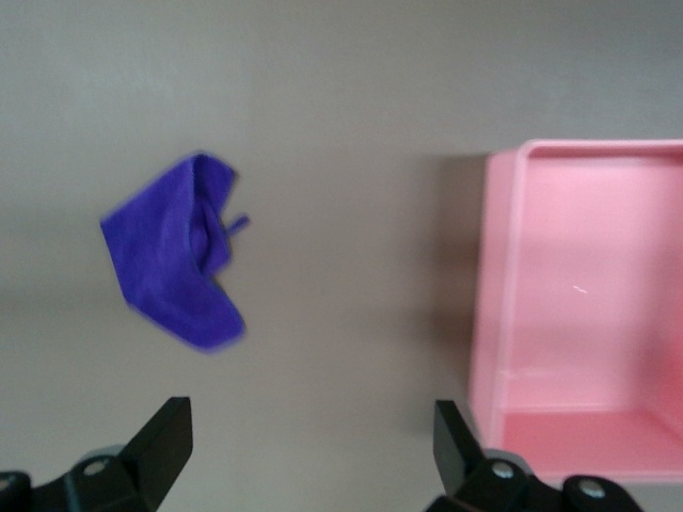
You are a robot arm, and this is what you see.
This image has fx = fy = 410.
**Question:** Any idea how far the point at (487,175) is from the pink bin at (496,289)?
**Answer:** 4.7 in.

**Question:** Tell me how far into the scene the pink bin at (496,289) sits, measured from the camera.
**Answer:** 15.4 in.

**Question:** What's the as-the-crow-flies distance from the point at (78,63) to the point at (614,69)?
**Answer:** 20.5 in.

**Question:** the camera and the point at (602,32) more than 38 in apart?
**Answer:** No.

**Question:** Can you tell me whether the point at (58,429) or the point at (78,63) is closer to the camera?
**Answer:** The point at (78,63).

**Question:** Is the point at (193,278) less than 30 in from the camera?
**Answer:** Yes.

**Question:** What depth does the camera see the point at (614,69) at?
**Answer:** 15.7 in.

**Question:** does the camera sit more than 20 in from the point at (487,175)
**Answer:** No.

